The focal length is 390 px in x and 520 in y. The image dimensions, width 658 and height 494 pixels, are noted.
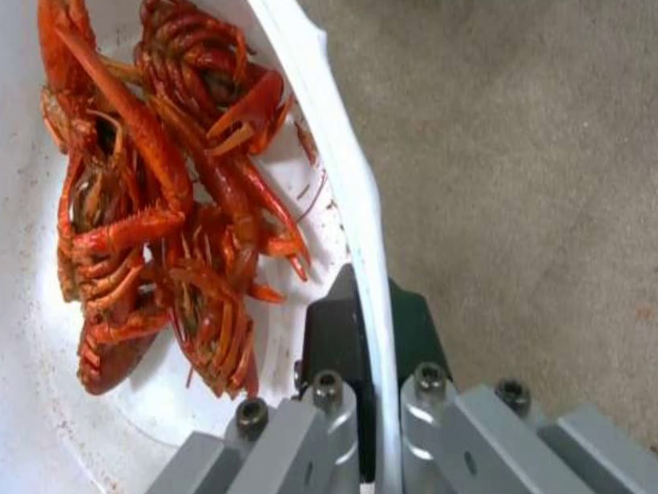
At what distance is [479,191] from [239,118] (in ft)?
1.992

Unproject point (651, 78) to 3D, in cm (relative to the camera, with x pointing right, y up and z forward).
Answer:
(49.0, 19.2, 59.3)

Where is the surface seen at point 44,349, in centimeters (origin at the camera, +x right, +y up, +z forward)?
(-13.7, -3.7, 18.5)

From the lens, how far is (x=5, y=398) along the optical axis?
17.7 cm

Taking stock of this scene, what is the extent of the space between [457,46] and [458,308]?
0.337m

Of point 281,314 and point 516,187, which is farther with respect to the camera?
point 516,187

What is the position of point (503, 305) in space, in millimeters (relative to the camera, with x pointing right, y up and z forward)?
(294, -75, 657)

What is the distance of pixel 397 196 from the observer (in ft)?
2.330

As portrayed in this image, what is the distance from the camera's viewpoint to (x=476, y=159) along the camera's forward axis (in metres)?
0.668

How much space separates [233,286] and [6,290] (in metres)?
0.122

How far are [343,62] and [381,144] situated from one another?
0.135m

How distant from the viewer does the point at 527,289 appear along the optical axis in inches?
25.46

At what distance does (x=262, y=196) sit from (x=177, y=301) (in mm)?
44

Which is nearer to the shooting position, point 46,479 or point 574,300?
point 46,479

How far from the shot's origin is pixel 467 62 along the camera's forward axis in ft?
2.188

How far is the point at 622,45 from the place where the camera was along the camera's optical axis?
23.70 inches

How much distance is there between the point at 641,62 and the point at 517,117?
180 millimetres

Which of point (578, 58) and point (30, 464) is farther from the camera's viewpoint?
point (578, 58)

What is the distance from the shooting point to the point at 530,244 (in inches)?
25.42

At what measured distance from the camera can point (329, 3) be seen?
2.388 ft

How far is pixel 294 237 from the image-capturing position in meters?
0.149
